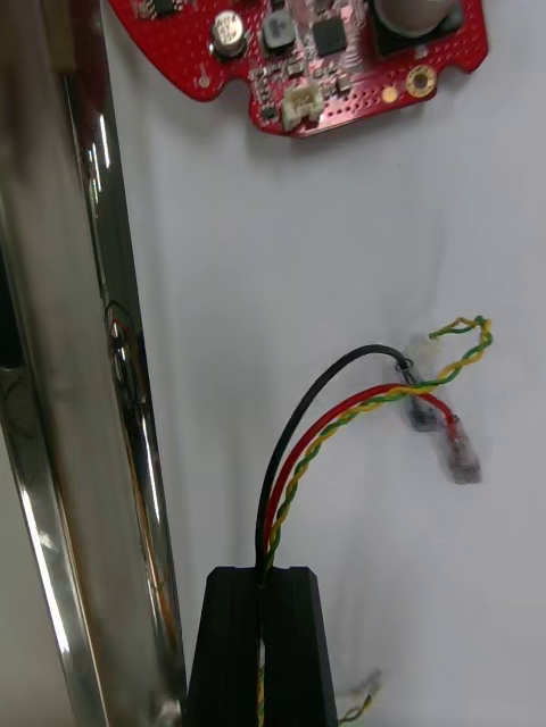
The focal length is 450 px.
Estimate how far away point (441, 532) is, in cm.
13.4
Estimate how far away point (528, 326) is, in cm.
11.2
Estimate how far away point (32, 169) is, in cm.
9.6
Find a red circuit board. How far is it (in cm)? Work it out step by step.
Pixel: (182, 49)
Edges: (157, 68), (476, 68)
Size in pixels = 476 − 157 = 319 px
True size ≈ 6.7 cm
Depth = focal length × true size / size in pixels = 450 × 6.7 / 319 = 9.5 cm
